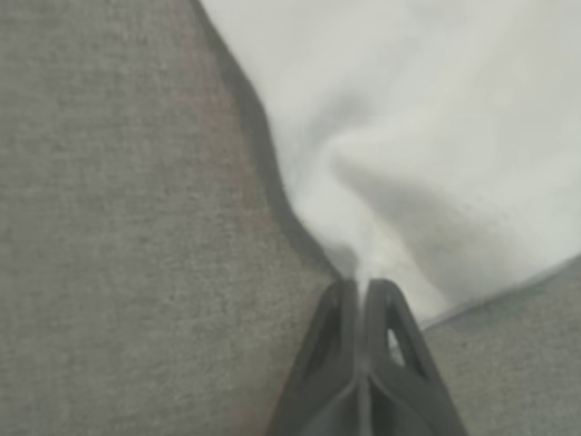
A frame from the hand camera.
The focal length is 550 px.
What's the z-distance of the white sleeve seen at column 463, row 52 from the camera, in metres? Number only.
0.113

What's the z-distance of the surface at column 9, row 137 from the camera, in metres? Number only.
0.097

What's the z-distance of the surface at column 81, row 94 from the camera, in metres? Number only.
0.102

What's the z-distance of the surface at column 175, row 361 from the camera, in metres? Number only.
0.090

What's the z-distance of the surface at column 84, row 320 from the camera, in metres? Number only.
0.089

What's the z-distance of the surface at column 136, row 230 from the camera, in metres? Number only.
0.095

